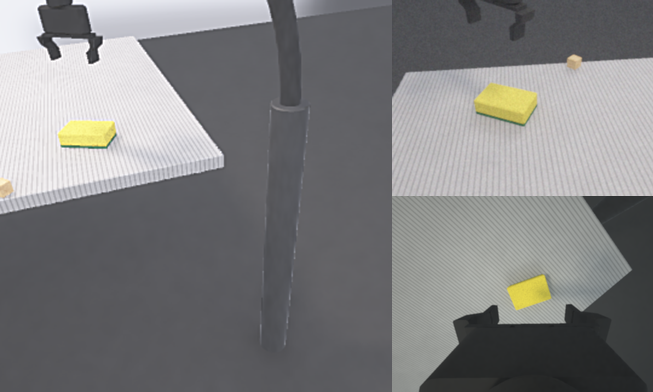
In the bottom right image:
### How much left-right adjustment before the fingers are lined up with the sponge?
Left: 0.5 centimeters.

